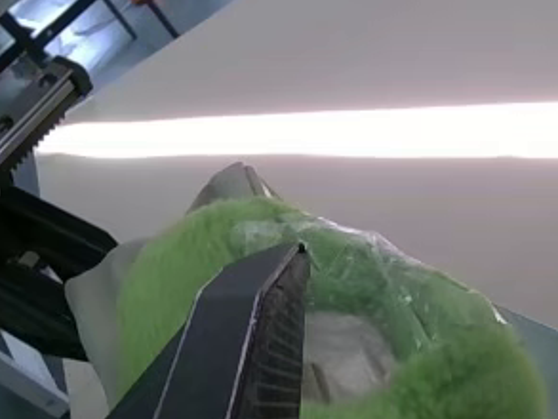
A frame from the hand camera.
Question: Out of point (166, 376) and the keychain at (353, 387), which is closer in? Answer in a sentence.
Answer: Of point (166, 376) and the keychain at (353, 387), the lower depth value goes to point (166, 376).

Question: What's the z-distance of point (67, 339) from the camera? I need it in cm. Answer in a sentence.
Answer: The camera depth at point (67, 339) is 20.1 cm.

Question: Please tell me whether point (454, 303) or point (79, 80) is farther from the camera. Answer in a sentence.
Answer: Of point (454, 303) and point (79, 80), the one sitting further away is point (79, 80).

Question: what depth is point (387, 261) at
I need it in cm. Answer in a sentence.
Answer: Measured from the camera, point (387, 261) is 12.6 cm away.

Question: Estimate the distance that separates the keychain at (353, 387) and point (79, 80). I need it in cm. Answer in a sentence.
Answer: The vector from the keychain at (353, 387) to point (79, 80) has a length of 15.6 cm.

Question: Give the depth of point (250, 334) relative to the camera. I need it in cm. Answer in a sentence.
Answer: From the viewpoint of this photo, point (250, 334) is 7.4 cm away.

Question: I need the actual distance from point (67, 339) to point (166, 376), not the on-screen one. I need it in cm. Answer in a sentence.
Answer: distance from point (67, 339) to point (166, 376) is roughly 13.8 cm

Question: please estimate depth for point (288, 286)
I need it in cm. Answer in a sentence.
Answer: In this image, the depth of point (288, 286) is roughly 10.0 cm.

